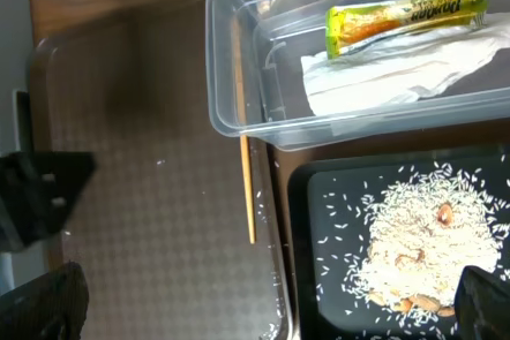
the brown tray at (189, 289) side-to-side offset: 8 centimeters left
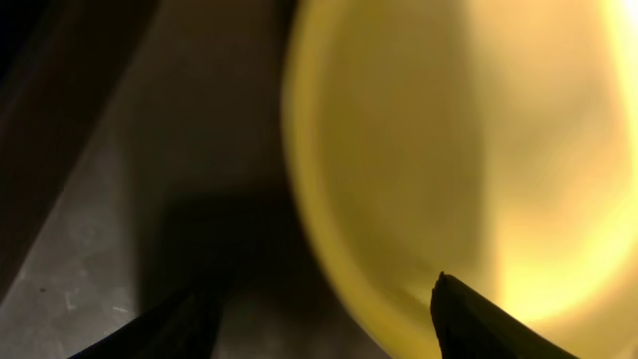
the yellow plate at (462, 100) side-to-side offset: 5 centimeters right
